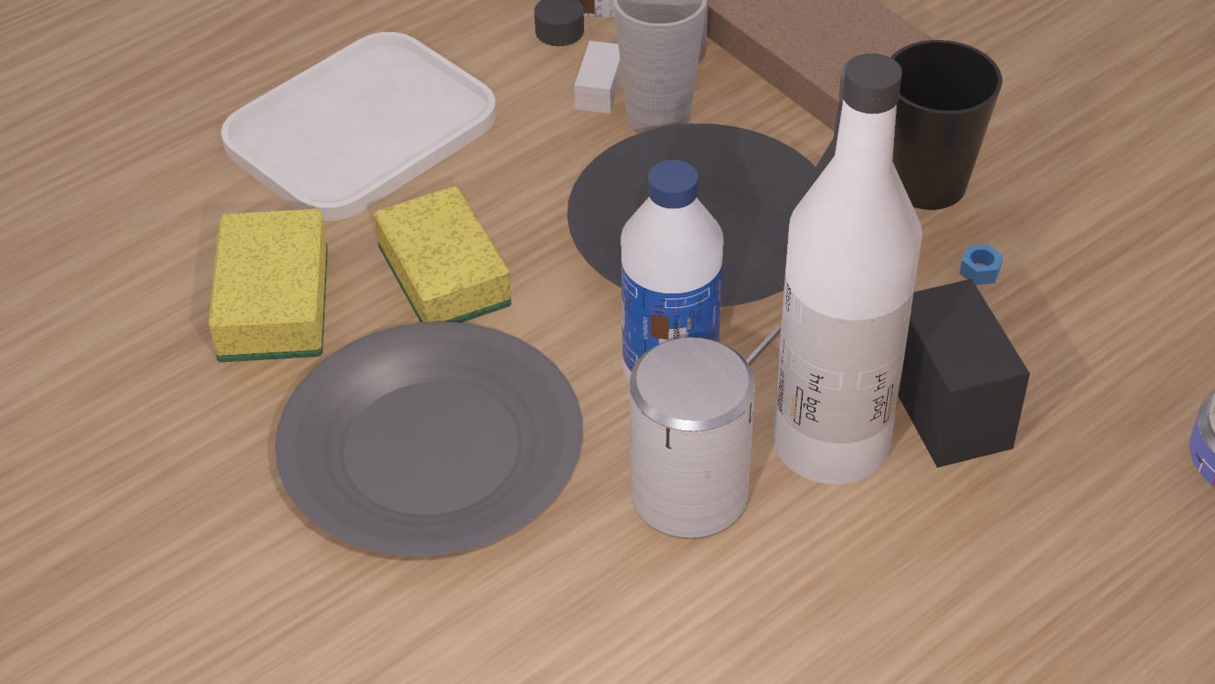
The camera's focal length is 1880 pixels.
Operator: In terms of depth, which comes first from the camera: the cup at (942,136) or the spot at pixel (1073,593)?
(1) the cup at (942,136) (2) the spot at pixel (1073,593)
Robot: (2) the spot at pixel (1073,593)
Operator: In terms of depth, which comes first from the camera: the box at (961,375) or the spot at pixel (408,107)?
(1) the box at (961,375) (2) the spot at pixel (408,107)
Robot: (1) the box at (961,375)
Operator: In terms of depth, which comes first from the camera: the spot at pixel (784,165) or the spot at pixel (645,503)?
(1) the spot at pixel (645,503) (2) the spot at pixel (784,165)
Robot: (1) the spot at pixel (645,503)
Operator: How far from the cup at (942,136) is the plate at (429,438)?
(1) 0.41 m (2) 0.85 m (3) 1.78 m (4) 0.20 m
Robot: (1) 0.41 m
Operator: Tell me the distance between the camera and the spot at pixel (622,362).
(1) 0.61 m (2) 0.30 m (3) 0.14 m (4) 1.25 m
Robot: (4) 1.25 m
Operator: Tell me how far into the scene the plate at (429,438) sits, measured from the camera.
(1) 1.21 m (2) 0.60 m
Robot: (1) 1.21 m
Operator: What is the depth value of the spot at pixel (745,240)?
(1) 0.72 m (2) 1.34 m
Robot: (2) 1.34 m
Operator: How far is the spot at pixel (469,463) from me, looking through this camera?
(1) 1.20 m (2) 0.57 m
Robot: (1) 1.20 m
